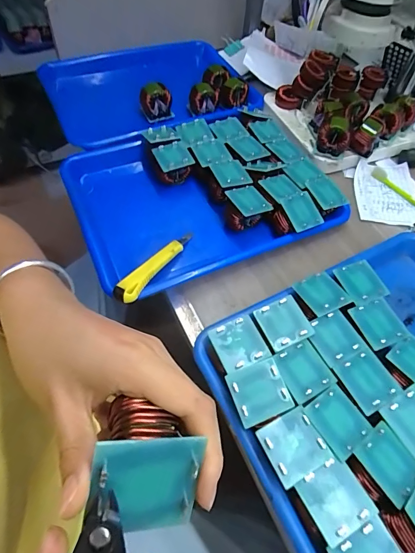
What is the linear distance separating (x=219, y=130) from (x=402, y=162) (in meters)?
0.309

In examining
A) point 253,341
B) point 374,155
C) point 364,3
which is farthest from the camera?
point 374,155

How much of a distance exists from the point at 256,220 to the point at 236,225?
0.030m

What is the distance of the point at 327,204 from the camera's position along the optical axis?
44.7 centimetres

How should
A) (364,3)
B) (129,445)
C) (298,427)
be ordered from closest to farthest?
(129,445)
(298,427)
(364,3)

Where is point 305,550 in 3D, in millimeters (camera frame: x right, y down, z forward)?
(73, 201, 276)

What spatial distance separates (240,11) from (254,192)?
509mm

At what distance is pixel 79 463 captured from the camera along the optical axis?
0.496 ft

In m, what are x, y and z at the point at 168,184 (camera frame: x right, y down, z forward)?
(-0.056, -0.134, 0.515)

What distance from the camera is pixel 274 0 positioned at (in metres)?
0.700

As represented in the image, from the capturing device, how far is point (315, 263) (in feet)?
1.490

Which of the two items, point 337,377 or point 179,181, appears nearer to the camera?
point 337,377

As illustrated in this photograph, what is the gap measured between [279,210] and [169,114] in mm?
293

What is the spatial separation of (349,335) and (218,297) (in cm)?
14.8

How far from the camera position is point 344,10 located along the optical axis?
0.439 meters

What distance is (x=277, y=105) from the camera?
1.990ft

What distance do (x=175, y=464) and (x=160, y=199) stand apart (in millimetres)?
398

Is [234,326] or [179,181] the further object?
[179,181]

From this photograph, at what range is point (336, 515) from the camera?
268 millimetres

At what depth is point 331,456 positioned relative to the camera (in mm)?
290

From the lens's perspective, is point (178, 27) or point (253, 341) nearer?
point (253, 341)

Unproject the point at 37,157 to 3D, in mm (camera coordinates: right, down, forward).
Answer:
(-700, -493, 1491)

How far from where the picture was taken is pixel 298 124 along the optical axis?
58.4 centimetres
